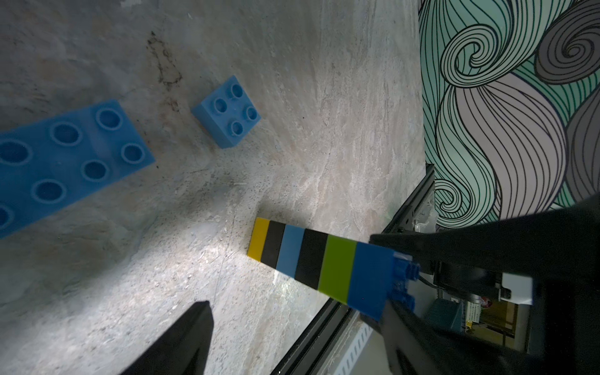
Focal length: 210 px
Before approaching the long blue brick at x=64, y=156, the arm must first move 10 cm to the left and 6 cm up.
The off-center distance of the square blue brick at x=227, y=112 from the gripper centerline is 5 cm to the left.
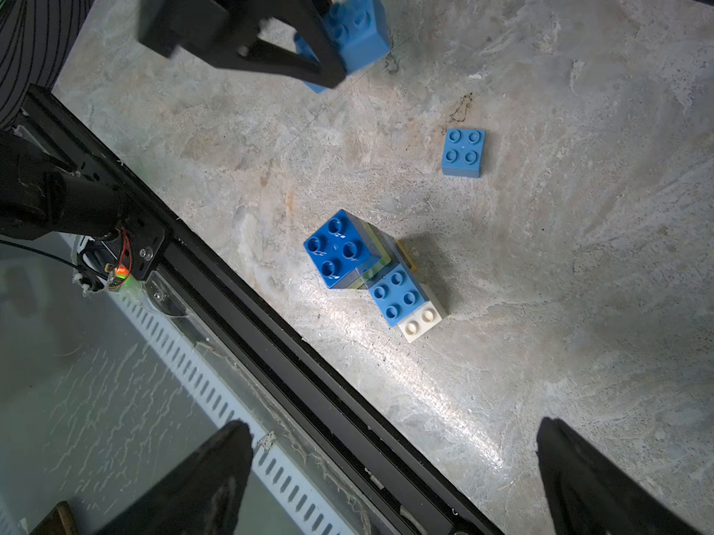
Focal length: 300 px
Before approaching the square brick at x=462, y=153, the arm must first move 6 cm to the right and 5 cm up.
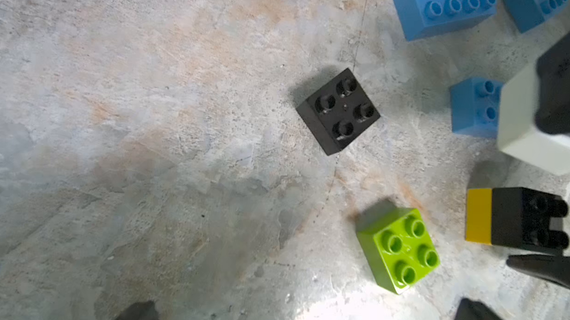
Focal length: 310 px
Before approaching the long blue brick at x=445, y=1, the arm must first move 9 cm to the right and 7 cm up.
